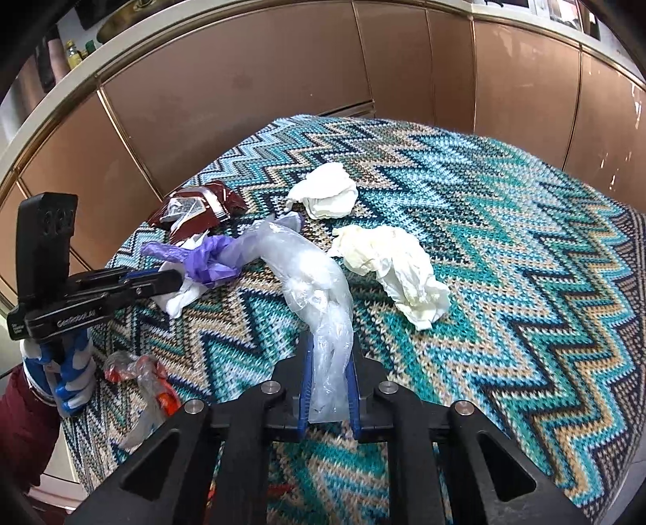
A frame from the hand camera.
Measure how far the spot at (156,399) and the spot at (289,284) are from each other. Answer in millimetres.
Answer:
Between the spot at (156,399) and the spot at (289,284), the distance is 107 mm.
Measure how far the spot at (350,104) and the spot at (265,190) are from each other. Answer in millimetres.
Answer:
Between the spot at (350,104) and the spot at (265,190), the distance is 454 mm.
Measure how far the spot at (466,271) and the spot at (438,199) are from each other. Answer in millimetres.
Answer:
Between the spot at (466,271) and the spot at (438,199), the distance is 74 mm.
